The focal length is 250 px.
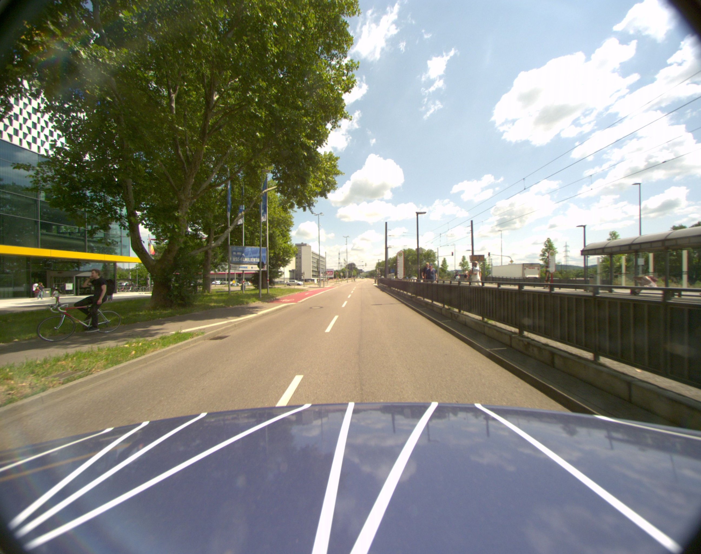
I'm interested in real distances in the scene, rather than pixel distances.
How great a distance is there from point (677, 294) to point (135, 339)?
74.0ft

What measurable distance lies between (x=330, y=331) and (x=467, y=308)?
4.06 metres

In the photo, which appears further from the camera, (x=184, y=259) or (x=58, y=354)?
(x=184, y=259)

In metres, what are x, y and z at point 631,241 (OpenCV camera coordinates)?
(14.66, -1.99, 12.90)

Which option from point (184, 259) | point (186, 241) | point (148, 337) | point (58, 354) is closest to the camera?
point (58, 354)

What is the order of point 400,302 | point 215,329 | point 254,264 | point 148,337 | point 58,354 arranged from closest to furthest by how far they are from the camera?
point 58,354 < point 148,337 < point 215,329 < point 400,302 < point 254,264

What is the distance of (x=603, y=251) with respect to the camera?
1408 centimetres

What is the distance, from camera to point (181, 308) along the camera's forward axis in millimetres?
11884

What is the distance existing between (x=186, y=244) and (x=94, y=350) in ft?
23.7

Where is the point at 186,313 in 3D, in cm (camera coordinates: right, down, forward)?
(-733, 152, 1094)

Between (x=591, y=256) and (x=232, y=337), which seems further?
(x=591, y=256)

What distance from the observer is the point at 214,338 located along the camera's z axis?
7.17 metres

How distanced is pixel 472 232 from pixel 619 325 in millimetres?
34027

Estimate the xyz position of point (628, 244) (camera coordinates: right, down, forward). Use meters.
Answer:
(14.45, -1.86, 12.85)

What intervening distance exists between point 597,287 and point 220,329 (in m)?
21.0

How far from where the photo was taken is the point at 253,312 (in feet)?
39.2

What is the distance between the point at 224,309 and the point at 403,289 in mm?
11242

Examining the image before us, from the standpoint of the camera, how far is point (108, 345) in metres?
6.42

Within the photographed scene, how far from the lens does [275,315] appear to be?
38.4 feet

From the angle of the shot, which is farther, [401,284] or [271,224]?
[271,224]

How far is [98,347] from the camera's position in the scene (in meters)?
6.27

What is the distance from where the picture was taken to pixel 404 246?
33.6 metres

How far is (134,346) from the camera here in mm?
5856
